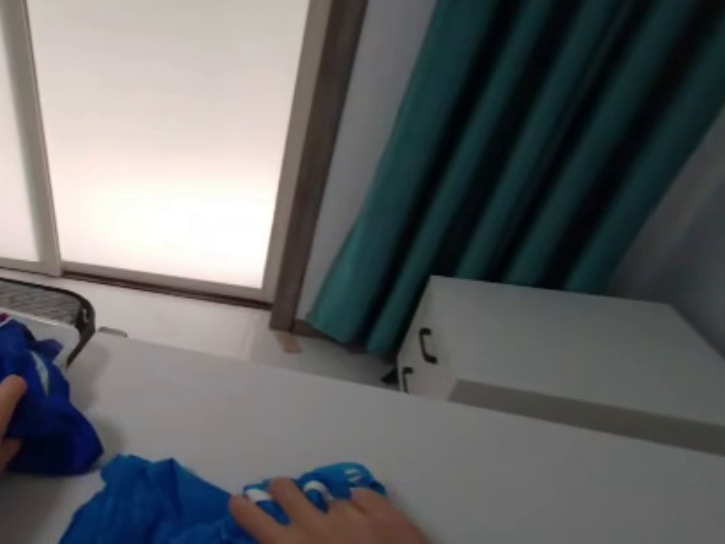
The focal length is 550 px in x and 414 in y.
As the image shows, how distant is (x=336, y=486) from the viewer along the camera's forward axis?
42.8 cm

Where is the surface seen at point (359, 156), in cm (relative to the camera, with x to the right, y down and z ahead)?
(-0.1, -34.8, 138.3)

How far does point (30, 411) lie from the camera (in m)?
0.408

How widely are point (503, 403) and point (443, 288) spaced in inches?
17.50

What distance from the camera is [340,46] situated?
1.255 meters

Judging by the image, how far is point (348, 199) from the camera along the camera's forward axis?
1.470 meters

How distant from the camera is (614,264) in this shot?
5.001ft

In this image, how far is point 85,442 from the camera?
42.5 cm

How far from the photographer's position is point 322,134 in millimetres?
1408

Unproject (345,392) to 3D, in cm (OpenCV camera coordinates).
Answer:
(-1.8, 15.0, 59.1)

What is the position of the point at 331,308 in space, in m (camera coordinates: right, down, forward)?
(-0.080, 0.133, 1.680)

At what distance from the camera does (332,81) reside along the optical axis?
1322 mm

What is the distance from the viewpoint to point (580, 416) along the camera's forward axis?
108.0 cm

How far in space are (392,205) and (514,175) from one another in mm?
231
